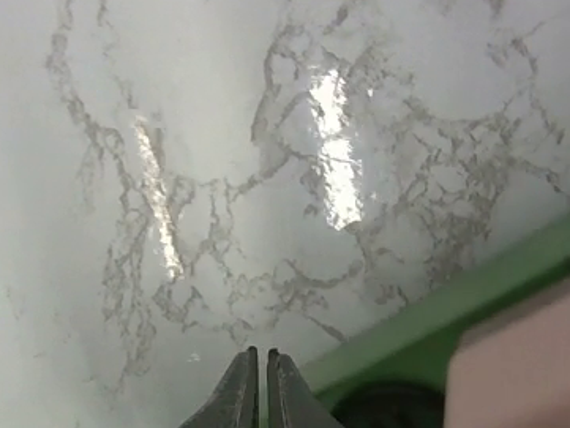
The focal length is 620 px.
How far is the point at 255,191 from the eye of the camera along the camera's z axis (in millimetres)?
187

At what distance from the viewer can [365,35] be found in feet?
0.531

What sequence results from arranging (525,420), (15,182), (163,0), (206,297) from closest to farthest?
(525,420)
(163,0)
(206,297)
(15,182)

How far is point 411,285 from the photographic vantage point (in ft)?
0.571

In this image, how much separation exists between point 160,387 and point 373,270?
99 millimetres

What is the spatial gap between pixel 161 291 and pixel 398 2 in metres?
0.119

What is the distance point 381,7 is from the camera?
0.159 metres

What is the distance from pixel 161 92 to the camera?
0.191 meters

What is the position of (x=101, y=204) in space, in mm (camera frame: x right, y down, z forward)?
(-63, -3, 213)

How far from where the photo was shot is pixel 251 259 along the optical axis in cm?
19.3

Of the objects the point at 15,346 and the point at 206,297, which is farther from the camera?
the point at 15,346

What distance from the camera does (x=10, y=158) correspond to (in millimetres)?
226

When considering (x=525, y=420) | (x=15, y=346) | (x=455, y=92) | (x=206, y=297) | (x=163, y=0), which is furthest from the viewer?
(x=15, y=346)

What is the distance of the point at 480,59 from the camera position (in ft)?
0.499

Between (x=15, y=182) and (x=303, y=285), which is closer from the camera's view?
(x=303, y=285)

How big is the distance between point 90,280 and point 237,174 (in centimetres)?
7.7

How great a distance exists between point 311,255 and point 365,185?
27 millimetres

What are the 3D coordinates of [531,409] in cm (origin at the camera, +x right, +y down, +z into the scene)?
(3.8, 3.0, 9.4)

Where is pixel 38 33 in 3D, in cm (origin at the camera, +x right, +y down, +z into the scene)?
(-8.0, -5.8, 20.5)

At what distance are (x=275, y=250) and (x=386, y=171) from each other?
0.043m

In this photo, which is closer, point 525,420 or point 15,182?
point 525,420

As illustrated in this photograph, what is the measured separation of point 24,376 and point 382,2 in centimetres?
20.8

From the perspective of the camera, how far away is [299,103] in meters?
0.174
